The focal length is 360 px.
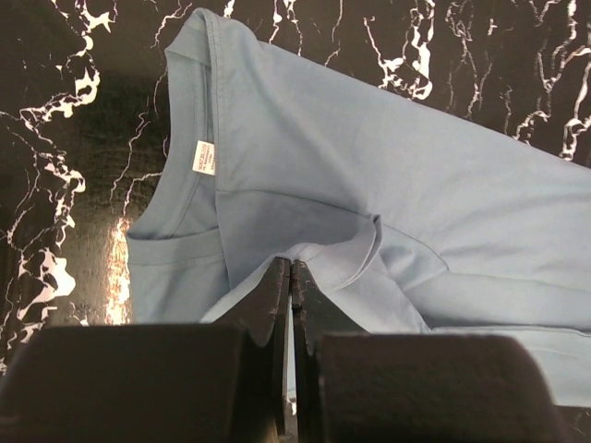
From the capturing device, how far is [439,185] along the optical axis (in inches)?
13.70

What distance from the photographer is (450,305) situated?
1.196ft

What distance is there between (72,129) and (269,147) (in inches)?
5.99

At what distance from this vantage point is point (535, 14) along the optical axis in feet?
1.182

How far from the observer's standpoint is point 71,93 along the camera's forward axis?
0.887ft

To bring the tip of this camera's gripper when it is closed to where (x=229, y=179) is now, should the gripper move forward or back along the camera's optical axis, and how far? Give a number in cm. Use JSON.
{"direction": "forward", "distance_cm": 15.1}

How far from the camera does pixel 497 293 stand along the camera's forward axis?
37.8 centimetres

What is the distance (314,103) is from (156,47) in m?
0.134

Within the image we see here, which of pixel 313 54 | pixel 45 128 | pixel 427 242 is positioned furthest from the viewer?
pixel 427 242

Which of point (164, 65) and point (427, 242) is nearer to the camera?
point (164, 65)

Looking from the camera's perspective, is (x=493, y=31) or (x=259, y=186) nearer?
(x=259, y=186)

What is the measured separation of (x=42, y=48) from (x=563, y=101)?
48.6 cm

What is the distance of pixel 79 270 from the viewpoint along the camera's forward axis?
0.283 metres

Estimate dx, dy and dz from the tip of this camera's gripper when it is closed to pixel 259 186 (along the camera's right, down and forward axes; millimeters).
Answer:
(-30, -52, 158)

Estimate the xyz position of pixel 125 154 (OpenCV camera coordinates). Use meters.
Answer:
(-0.136, -0.056, 0.283)

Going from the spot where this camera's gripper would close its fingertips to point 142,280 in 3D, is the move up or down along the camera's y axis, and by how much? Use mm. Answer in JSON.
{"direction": "down", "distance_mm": 25}

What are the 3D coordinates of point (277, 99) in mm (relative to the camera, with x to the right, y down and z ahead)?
(-16, -105, 301)

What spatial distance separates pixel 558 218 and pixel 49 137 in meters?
0.488

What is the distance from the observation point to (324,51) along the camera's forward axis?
0.313 meters

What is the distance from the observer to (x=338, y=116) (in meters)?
0.317

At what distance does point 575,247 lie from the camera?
0.395m

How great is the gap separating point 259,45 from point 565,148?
13.41 inches

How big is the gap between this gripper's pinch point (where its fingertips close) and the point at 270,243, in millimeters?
168

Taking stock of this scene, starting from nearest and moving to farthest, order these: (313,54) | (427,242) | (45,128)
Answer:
(45,128) < (313,54) < (427,242)

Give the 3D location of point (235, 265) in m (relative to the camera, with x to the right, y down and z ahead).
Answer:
(-0.053, 0.035, 0.309)

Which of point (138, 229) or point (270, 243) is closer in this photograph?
point (138, 229)

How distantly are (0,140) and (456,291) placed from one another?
1.363 feet
